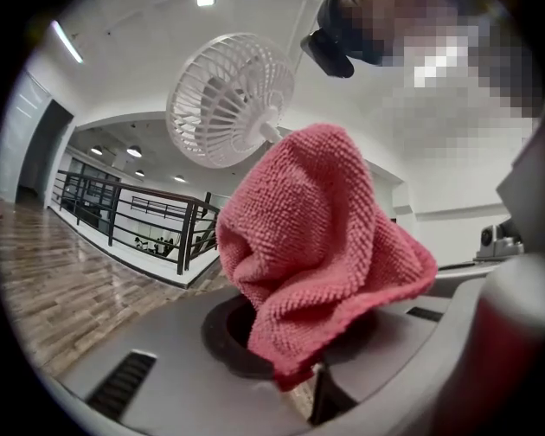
<question>Please identify which of point [175, 222] and point [330, 106] is nearest the camera. Answer in a sentence.</question>
<answer>Weighing point [175, 222] against point [330, 106] for camera distance, the nearer is point [330, 106].</answer>
<question>How much distance separates the camera from point [167, 176]? Answer in a sentence.</question>
<answer>Seen from the camera, point [167, 176] lies at a depth of 5.65m.</answer>
<question>In this image, is point [182, 272] over 0.8m away from the camera? (yes/no)</question>
<answer>Yes</answer>
<question>Report the depth value at point [348, 129]. Answer in a sentence.</question>
<answer>Relative to the camera, point [348, 129] sits at a depth of 1.64m.</answer>
